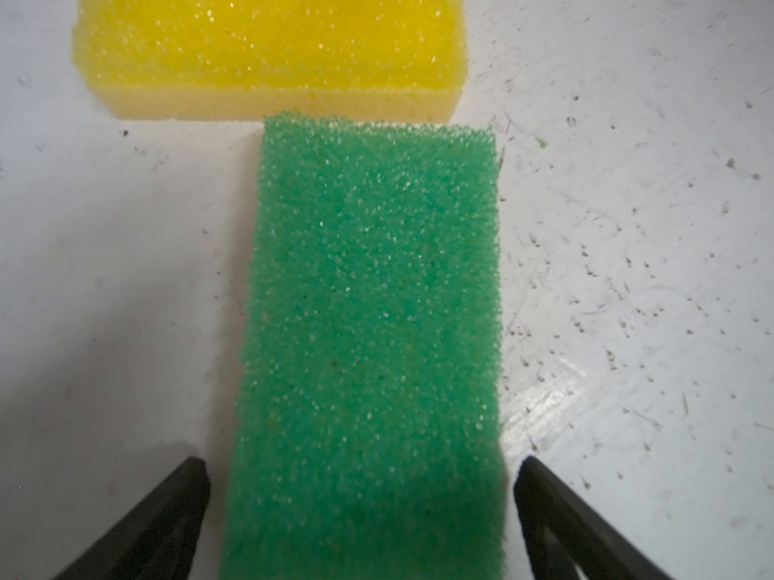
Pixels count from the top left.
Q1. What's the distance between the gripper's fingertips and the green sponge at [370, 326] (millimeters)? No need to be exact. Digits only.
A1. 41

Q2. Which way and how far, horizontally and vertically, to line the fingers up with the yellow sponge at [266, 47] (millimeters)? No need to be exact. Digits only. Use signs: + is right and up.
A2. -26, +101

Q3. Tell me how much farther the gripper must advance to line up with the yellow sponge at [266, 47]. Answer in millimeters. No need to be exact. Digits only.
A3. 55

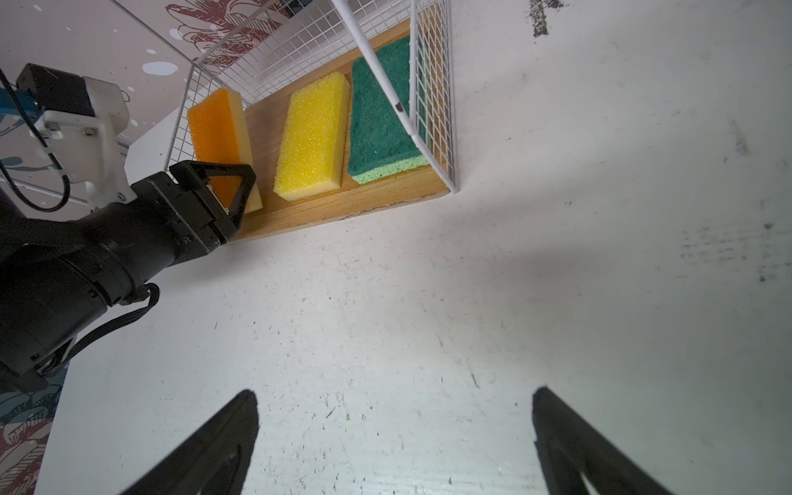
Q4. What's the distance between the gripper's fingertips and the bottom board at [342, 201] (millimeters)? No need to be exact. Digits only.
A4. 190

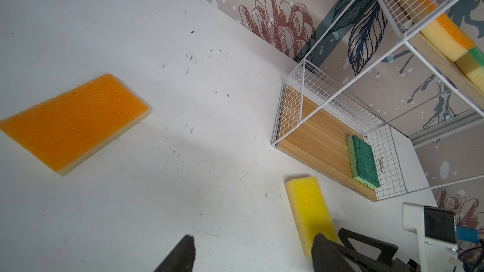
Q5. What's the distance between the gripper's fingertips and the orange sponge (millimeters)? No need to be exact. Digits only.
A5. 237

